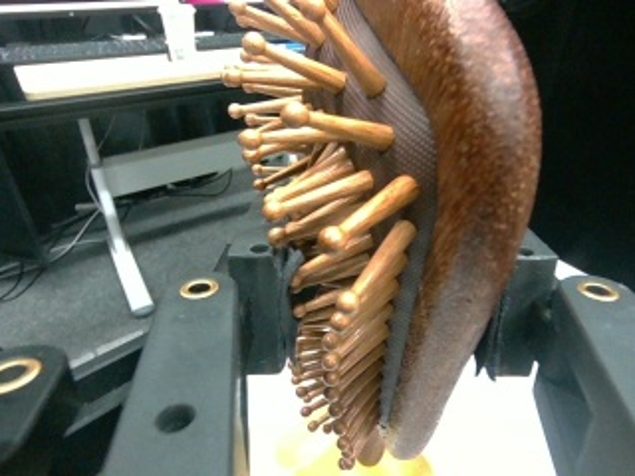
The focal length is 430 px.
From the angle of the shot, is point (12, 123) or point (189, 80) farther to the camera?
point (189, 80)

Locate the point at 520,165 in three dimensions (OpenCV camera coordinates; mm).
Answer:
(29, -10, 59)

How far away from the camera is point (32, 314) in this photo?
142.7 cm

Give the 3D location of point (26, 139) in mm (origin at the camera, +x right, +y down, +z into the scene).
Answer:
(-1030, -349, 1586)

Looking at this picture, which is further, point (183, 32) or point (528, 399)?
point (183, 32)

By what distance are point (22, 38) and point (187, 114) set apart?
0.662 meters

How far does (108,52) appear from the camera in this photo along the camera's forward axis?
1.215 meters

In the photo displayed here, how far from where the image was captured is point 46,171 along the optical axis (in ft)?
5.509

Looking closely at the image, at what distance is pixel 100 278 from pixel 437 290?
1.705 metres

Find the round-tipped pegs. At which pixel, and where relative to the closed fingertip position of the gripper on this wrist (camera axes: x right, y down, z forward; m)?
(340, 238), offset (-0.007, 0.005, -0.037)

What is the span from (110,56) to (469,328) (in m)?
1.385

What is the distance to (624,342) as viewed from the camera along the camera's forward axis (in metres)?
0.063

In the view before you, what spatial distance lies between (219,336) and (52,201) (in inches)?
77.56

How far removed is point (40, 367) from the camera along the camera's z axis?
0.205 feet

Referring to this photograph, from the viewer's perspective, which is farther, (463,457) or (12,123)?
(12,123)

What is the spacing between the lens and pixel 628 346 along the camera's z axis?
2.47 inches

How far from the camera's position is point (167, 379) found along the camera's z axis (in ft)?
0.191

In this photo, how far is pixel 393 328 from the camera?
0.088 m
